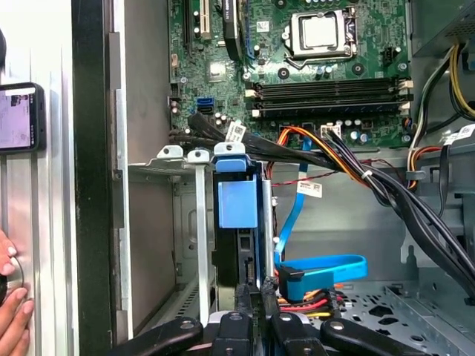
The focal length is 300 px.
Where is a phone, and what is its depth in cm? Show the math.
Location: (22, 100)
Endpoints: (23, 83), (23, 152)
Size in the image = 152 - 83 = 69 px
Physical size ≈ 7.9 cm
Depth = focal length × physical size / size in the image = 300 × 7.9 / 69 = 34.3 cm
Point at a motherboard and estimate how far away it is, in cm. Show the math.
Location: (319, 66)
Endpoints: (170, 74), (410, 74)
Size in the image = 410 - 170 = 240 px
Physical size ≈ 24.4 cm
Depth = focal length × physical size / size in the image = 300 × 24.4 / 240 = 30.5 cm
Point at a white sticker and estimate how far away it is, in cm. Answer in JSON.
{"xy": [309, 188], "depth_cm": 25.8}
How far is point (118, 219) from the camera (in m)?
0.16
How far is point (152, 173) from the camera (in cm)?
25.2
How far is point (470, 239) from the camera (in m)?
0.27
